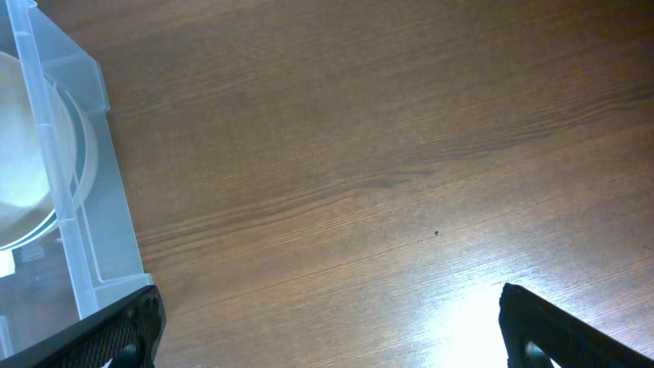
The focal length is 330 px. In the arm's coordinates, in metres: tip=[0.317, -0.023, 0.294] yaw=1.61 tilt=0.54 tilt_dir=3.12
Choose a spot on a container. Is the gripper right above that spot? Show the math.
Container: at (72, 267)
Spot straight below the gripper: (316, 241)
Gap right in the picture ≈ -0.193 m
Gap up in the picture ≈ -0.013 m
Picture right, in the arm's axes = (cos(yaw), sin(yaw)) = (cos(1.61), sin(1.61)) = (-0.039, 0.999)
Picture up, in the arm's axes = (-sin(yaw), cos(yaw)) = (-0.999, -0.039)
Move = gap right × picture right + gap up × picture up = -0.193 × (-0.039, 0.999) + (-0.013) × (-0.999, -0.039) = (0.021, -0.192) m
New position = tip + move = (0.317, -0.023) + (0.021, -0.192) = (0.338, -0.215) m
Distance to move = √(0.021² + (-0.192)²) = 0.193 m
Lined up (within 0.02 m)? 0.193 ≥ 0.02, so no
